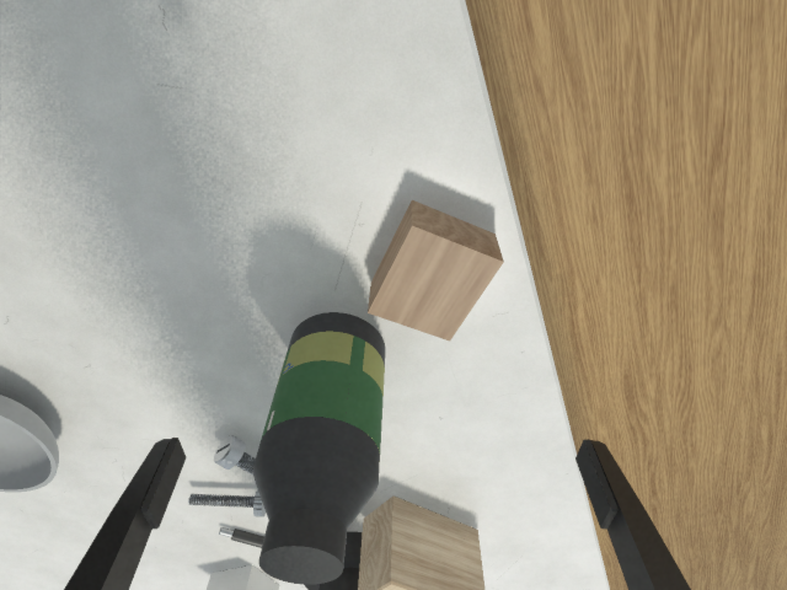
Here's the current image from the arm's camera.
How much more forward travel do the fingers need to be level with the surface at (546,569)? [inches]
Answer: 4.5
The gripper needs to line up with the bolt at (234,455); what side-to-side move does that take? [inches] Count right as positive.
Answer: -3.7
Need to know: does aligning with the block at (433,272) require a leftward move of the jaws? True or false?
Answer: false
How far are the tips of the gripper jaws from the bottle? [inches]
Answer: 2.9
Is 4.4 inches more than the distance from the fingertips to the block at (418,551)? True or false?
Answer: false
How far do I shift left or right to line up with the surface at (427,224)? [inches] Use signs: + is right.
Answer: +0.7
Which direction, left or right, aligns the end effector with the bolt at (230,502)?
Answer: left
